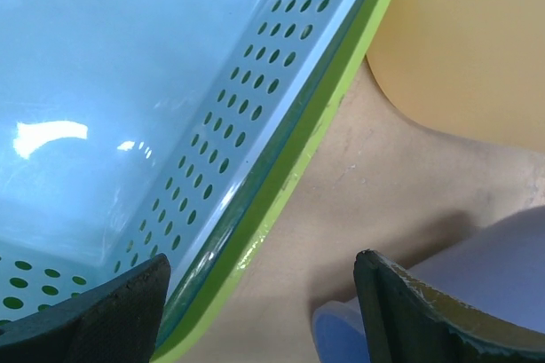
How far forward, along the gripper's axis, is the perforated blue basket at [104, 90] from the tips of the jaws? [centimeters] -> 10.4
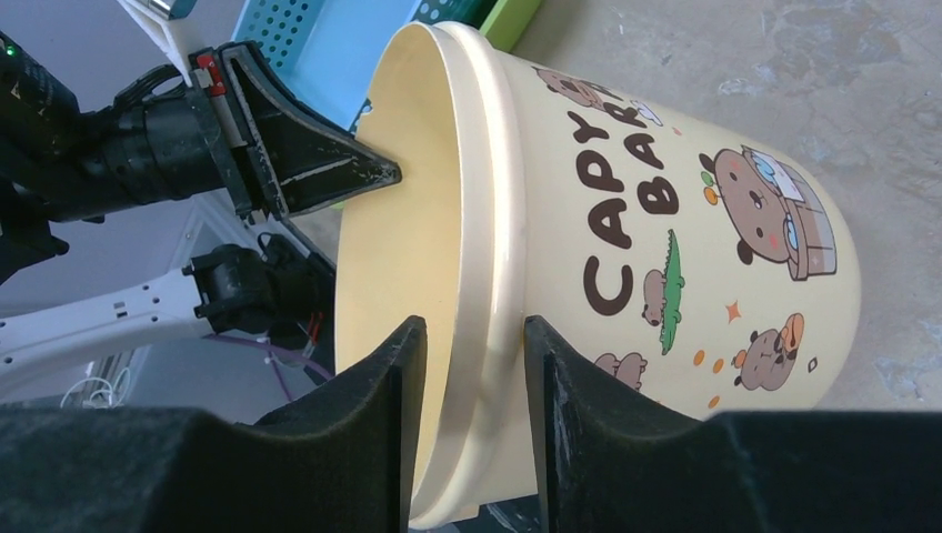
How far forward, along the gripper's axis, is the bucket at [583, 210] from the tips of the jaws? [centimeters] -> 3.8
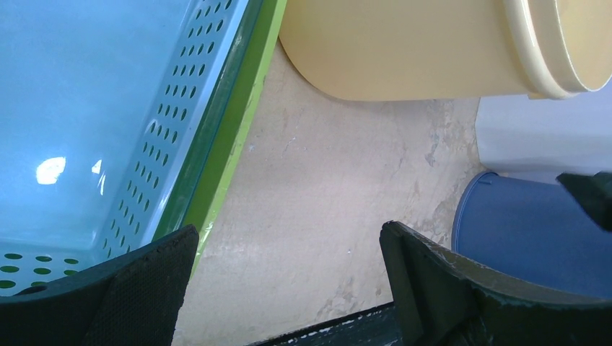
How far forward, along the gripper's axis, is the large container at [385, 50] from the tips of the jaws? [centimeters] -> 14.8
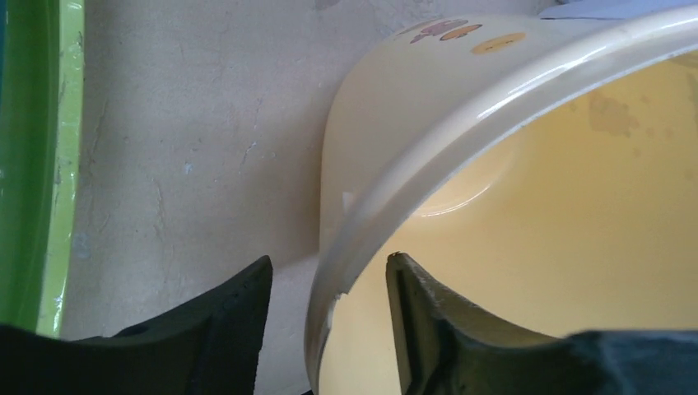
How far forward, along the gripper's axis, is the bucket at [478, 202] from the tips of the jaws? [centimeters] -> 9.5
